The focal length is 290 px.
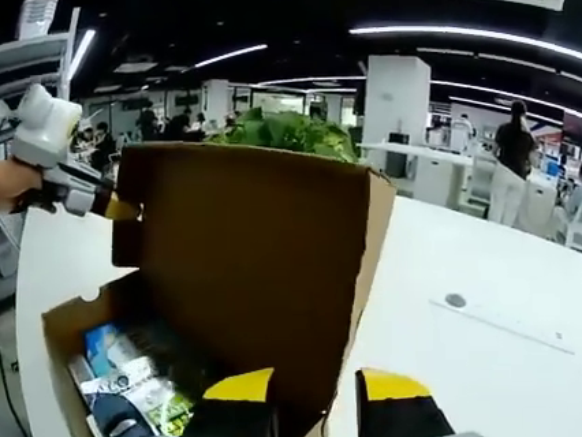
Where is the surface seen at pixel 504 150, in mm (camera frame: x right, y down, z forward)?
(1854, -652, 1981)

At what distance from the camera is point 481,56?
3.576m

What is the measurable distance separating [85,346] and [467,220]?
1.005m

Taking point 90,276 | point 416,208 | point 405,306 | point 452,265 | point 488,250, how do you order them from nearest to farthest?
point 405,306 → point 90,276 → point 452,265 → point 488,250 → point 416,208

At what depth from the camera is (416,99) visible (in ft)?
16.074

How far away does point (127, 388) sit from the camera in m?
0.190

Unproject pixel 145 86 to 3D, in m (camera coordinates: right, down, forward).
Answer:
(-3.323, -3.032, 5.452)

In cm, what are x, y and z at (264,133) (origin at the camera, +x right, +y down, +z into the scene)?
(-5.6, -17.5, 57.2)

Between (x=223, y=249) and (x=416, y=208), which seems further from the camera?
(x=416, y=208)

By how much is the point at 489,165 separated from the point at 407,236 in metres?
2.473

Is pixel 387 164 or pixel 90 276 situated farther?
pixel 387 164

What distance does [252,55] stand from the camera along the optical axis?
17.994 ft

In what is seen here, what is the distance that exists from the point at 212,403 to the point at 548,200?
9.983 ft

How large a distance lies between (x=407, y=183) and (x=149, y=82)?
582.1 cm

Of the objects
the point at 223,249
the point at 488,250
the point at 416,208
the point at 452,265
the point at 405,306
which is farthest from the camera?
the point at 416,208

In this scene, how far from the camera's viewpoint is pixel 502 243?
64.1 cm

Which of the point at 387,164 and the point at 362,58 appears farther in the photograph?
the point at 362,58

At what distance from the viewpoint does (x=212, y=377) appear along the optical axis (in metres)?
0.224

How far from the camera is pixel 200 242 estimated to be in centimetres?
25.5

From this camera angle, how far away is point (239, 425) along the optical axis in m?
0.065

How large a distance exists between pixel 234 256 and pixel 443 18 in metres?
4.231

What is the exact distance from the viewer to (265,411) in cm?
7.1

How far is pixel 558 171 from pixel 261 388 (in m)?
5.502
